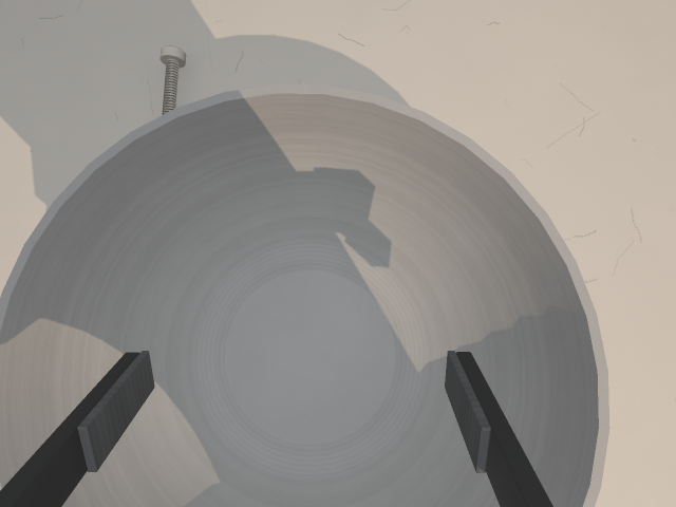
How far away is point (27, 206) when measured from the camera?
20.6 centimetres

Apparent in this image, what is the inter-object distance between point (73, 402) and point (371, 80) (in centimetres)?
18.3

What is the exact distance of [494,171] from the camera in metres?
0.129

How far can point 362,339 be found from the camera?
18.9cm

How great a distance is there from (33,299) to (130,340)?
42mm

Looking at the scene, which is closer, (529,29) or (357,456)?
(357,456)

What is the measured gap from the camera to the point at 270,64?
0.208 meters

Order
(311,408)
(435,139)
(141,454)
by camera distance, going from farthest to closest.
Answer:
(311,408) > (141,454) > (435,139)

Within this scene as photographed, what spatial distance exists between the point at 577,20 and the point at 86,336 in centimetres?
25.5

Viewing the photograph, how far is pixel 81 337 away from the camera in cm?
15.8

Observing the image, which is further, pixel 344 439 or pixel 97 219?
pixel 344 439

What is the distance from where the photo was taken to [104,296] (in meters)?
0.162

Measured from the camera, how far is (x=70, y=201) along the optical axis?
135 mm

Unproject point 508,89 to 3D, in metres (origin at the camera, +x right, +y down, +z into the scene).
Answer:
(0.080, -0.077, 0.201)

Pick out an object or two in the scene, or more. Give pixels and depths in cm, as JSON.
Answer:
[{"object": "bolt", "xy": [171, 75], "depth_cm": 20.1}, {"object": "bowl", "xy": [302, 311], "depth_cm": 19.1}]

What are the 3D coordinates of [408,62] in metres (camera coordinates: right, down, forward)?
(0.034, -0.091, 0.205)

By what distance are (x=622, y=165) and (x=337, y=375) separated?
0.161 m

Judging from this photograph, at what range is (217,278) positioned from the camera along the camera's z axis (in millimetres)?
189
